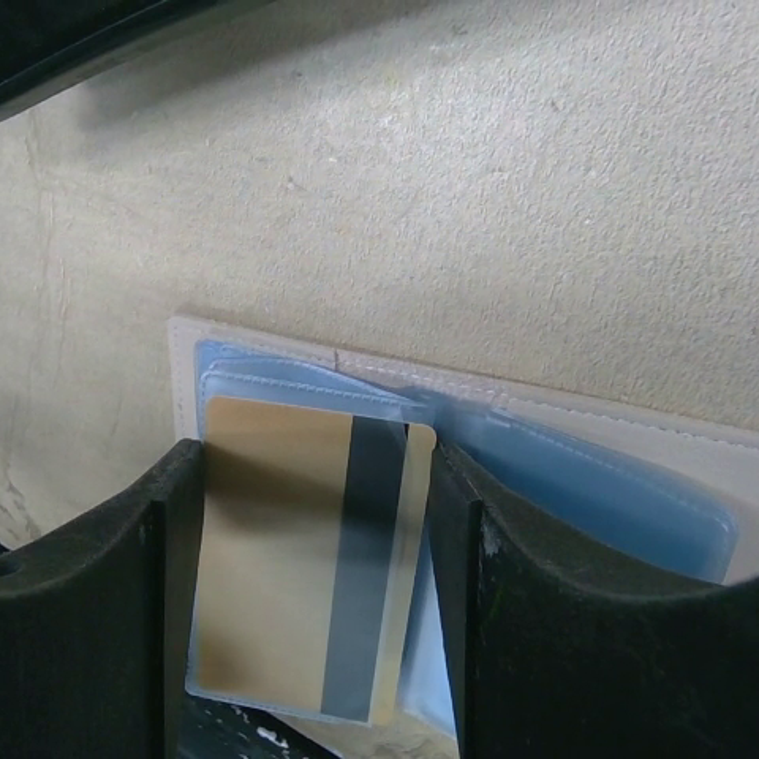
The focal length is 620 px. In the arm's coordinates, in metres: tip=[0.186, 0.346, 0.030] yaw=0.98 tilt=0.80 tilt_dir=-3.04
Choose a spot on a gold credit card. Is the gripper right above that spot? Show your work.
Gold credit card: at (283, 555)
Spot straight below the gripper: (318, 453)
Gap right in the image ≈ -0.005 m
Gap up in the image ≈ -0.025 m
Image right, in the arm's axes = (cos(yaw), sin(yaw)) = (cos(0.98), sin(0.98)) = (0.557, 0.830)
Image up, in the arm's axes = (-sin(yaw), cos(yaw)) = (-0.830, 0.557)
Move = gap right × image right + gap up × image up = -0.005 × (0.557, 0.830) + (-0.025) × (-0.830, 0.557) = (0.018, -0.018) m
Goal = tip + move = (0.186, 0.346) + (0.018, -0.018) = (0.204, 0.328) m
Distance to move = √(0.018² + (-0.018)²) = 0.025 m
Lined up (within 0.02 m)? 0.025 ≥ 0.02, so no
